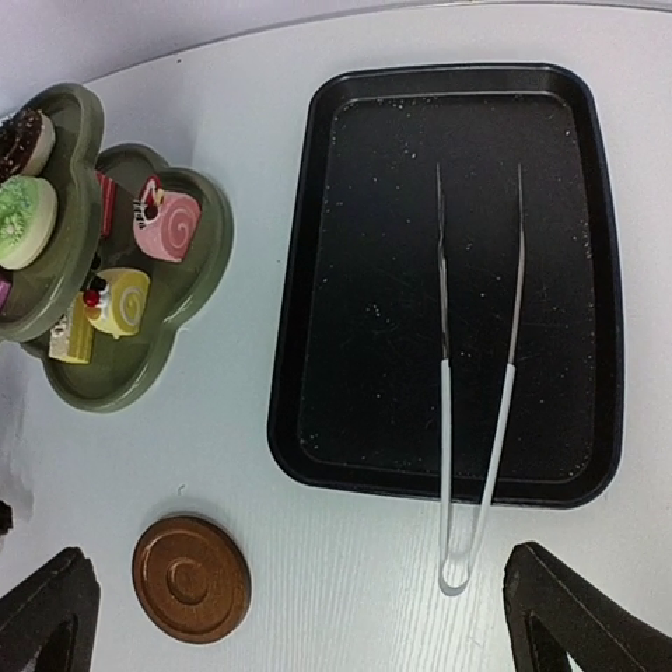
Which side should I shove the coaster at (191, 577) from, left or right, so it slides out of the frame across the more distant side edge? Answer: left
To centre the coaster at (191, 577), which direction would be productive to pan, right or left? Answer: left
